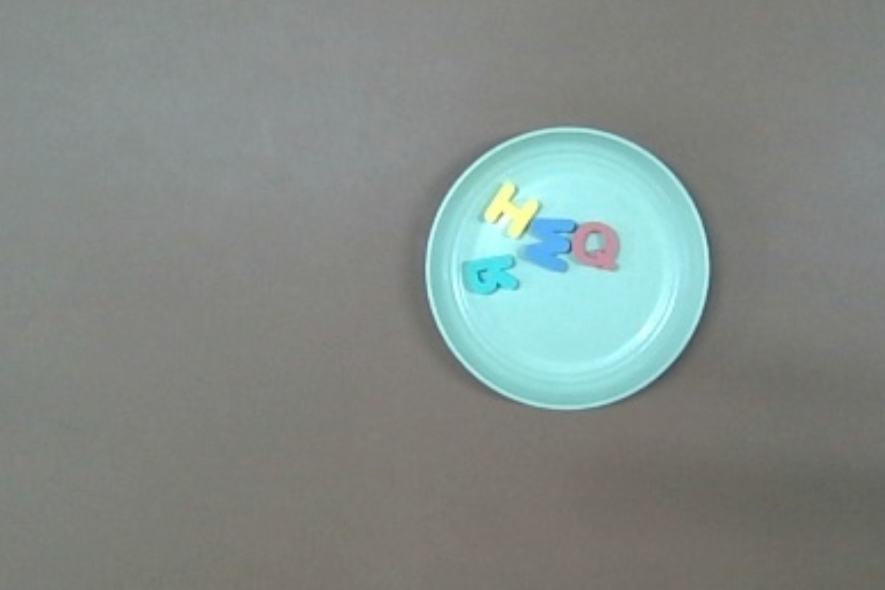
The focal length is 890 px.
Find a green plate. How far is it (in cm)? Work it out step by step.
Location: (627, 339)
Endpoints: (424, 269), (710, 269)
Size in the image = 710 - 424 = 286 px
Physical size ~ 20.2 cm
Distance from the camera = focal length * physical size / size in the image = 890 * 20.2 / 286 = 62.9 cm
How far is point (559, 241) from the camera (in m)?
0.645
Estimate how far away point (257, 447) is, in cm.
67.5
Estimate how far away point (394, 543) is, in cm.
68.1
